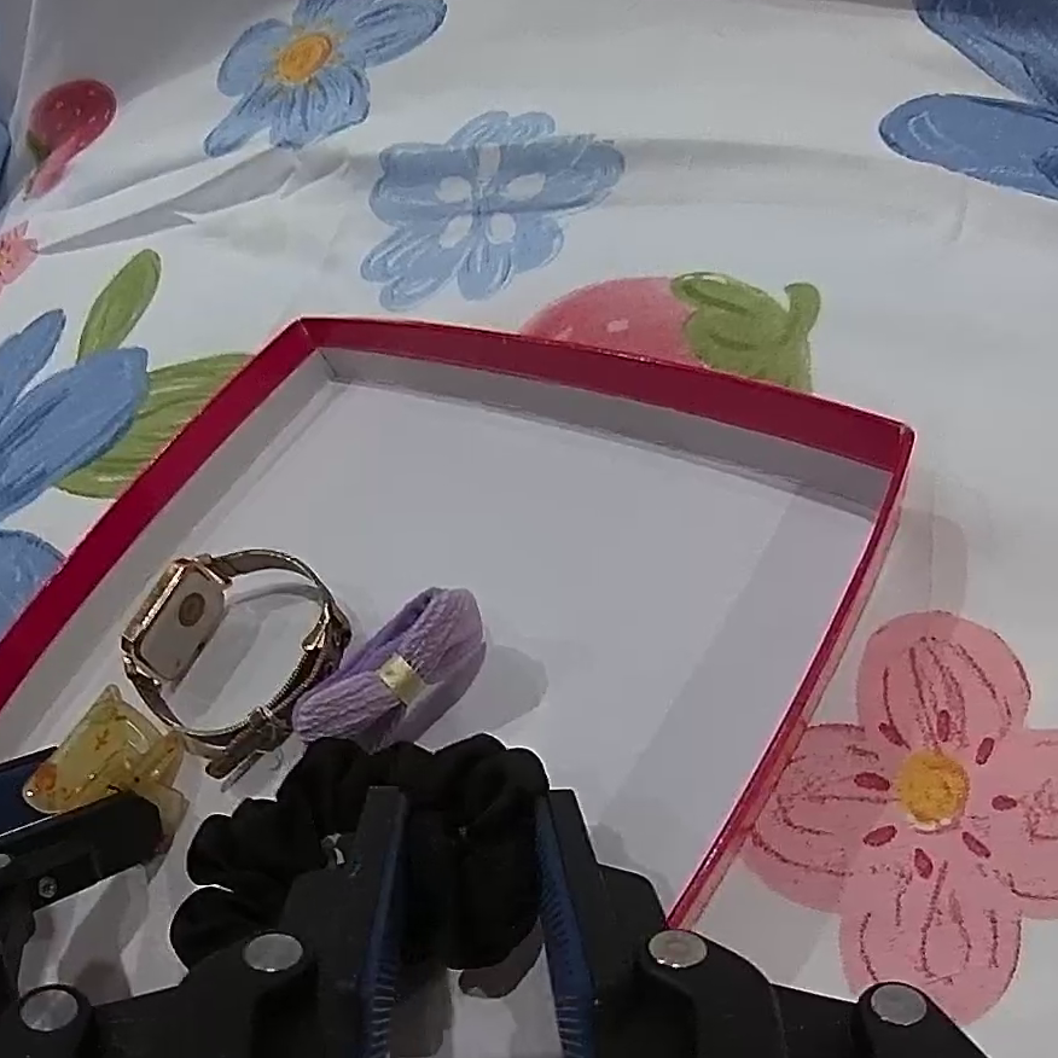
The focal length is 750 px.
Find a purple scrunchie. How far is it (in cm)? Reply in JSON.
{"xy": [426, 652], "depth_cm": 16.0}
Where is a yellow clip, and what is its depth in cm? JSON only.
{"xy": [117, 750], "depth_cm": 17.5}
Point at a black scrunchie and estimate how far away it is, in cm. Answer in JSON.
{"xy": [474, 794], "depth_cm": 13.9}
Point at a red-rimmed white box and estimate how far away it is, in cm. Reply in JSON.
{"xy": [668, 544], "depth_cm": 17.1}
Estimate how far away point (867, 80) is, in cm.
20.6
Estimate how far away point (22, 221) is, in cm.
41.6
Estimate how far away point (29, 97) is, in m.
0.396
